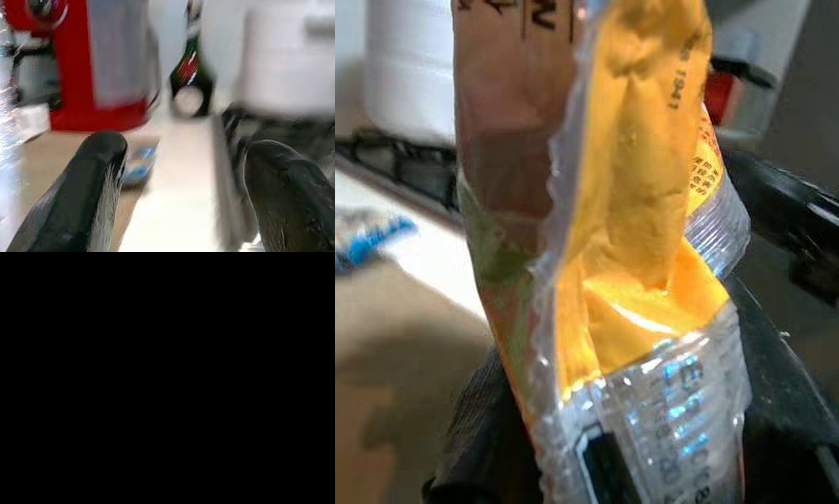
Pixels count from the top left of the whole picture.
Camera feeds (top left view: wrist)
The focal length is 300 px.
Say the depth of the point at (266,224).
It's roughly 3.6 in from the lens.
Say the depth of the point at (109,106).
It's roughly 19.0 in from the lens.
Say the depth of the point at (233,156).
It's roughly 14.6 in from the lens.
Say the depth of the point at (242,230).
It's roughly 9.3 in from the lens.
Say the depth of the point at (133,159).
It's roughly 13.1 in from the lens.
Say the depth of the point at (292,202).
It's roughly 2.8 in from the lens.
